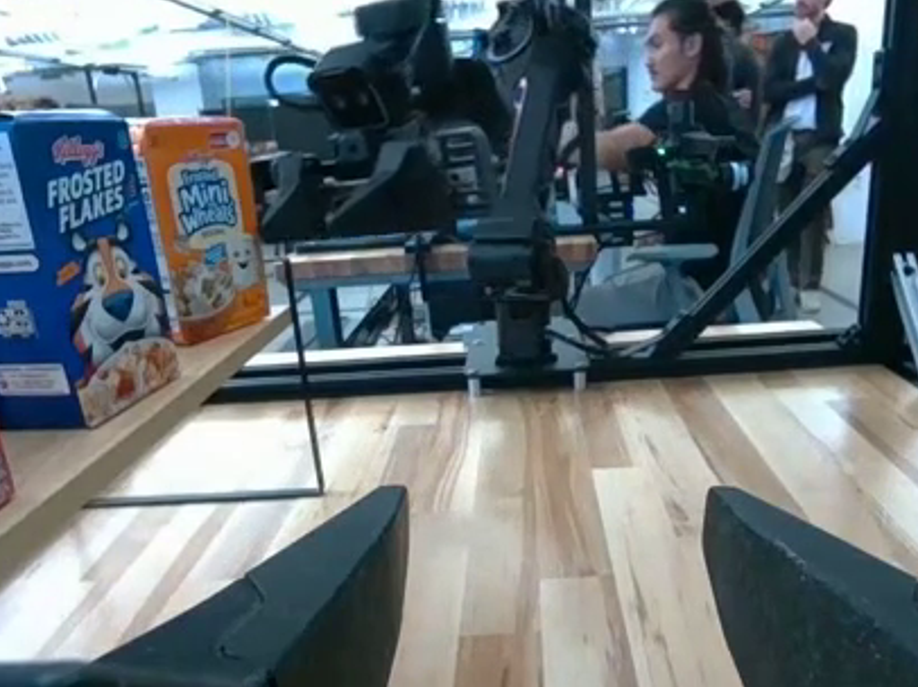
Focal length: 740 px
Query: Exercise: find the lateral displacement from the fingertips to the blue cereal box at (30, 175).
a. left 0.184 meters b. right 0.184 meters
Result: a
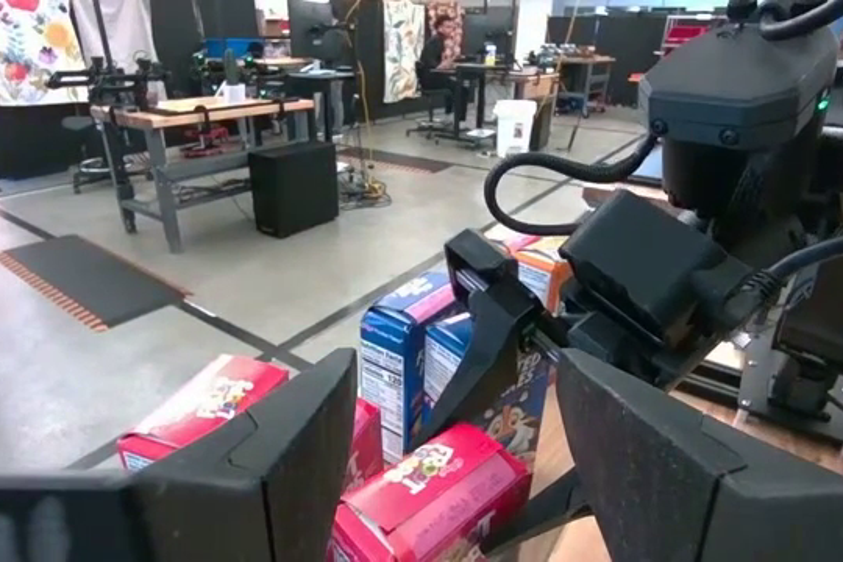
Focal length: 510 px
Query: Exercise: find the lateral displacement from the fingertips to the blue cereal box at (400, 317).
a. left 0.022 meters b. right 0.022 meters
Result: a
